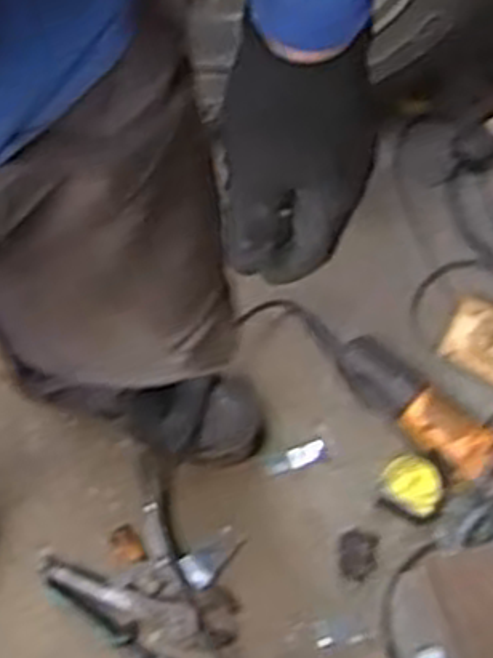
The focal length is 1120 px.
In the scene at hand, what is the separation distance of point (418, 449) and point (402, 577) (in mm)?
141

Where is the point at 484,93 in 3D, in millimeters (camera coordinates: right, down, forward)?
(335, -333, 1575)

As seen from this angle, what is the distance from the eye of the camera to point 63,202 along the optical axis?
1.823 ft

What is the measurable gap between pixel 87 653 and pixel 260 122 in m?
0.83

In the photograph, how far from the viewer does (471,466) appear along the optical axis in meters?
1.31

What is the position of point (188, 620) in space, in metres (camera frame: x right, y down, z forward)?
(-0.064, 0.306, 1.246)

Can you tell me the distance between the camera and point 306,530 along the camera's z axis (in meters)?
1.33

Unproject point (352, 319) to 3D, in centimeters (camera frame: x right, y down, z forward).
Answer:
(13.2, -1.5, 142.1)

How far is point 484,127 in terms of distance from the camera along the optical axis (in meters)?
1.55

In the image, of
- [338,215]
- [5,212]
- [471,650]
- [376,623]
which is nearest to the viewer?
[5,212]

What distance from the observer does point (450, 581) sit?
1113 millimetres

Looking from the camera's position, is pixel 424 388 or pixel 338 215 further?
pixel 424 388

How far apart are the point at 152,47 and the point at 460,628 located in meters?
0.70

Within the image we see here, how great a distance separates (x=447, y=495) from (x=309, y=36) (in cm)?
89.8

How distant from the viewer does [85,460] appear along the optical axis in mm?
1310

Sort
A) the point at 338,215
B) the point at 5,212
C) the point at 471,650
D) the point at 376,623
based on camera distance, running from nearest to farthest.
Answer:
the point at 5,212 → the point at 338,215 → the point at 471,650 → the point at 376,623

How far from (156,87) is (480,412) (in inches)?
34.89

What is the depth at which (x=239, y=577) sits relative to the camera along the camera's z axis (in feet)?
4.26

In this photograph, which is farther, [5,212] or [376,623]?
[376,623]

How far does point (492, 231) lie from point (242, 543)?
526 millimetres

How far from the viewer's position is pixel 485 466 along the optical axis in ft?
4.30

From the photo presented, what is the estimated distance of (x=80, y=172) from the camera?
55.1 centimetres
